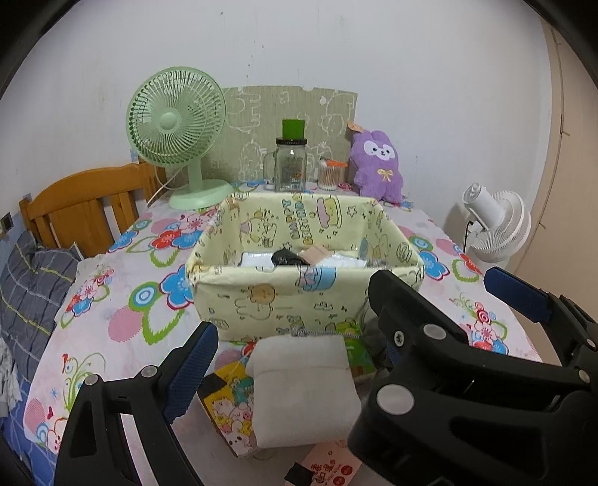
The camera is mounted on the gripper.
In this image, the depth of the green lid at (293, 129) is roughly 0.450 m.
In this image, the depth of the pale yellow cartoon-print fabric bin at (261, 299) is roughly 0.174 m.
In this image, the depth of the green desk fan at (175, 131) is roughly 0.333 m.
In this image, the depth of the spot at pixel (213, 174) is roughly 0.610 m.
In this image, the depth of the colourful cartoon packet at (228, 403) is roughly 0.146 m.
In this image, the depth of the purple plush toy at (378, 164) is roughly 0.519 m.
